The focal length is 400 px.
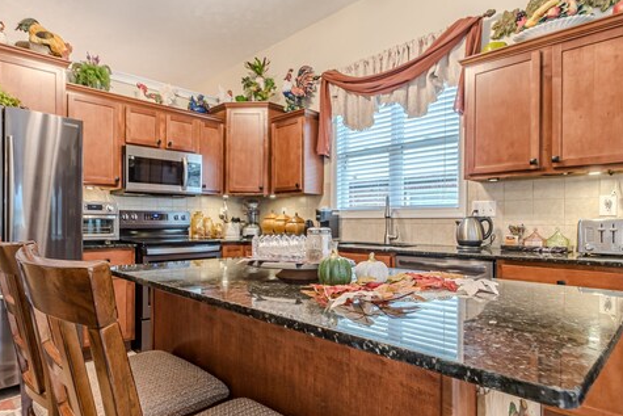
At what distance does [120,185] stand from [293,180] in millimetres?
1652

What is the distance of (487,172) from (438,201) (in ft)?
2.15

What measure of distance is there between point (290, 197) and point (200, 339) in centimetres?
305

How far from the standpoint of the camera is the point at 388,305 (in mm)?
947

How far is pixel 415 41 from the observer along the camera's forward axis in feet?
11.3

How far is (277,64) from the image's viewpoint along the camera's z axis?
4.60 metres

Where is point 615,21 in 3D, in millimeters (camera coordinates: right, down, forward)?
(1610, -996, 2302)

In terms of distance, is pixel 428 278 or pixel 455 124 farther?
pixel 455 124

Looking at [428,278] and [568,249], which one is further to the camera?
[568,249]

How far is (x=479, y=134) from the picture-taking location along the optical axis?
282cm

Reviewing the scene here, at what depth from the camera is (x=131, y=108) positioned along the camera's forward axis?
361cm

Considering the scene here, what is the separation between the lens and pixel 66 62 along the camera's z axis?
296 centimetres

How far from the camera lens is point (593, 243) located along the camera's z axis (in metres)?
2.40

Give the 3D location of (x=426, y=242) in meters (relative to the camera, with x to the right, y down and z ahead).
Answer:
(0.94, 0.28, 3.44)

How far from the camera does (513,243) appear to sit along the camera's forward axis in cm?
294

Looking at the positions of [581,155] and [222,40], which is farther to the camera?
[222,40]

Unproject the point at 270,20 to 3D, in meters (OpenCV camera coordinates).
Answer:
(-0.42, -1.91, 4.05)

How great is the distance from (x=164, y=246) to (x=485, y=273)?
94.9 inches

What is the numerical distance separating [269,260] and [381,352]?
858mm

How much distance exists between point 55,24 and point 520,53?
154 inches

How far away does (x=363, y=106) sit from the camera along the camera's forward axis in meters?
3.82

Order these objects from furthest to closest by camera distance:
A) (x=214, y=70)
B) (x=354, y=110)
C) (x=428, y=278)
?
1. (x=214, y=70)
2. (x=354, y=110)
3. (x=428, y=278)

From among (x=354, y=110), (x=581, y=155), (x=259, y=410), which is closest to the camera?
(x=259, y=410)
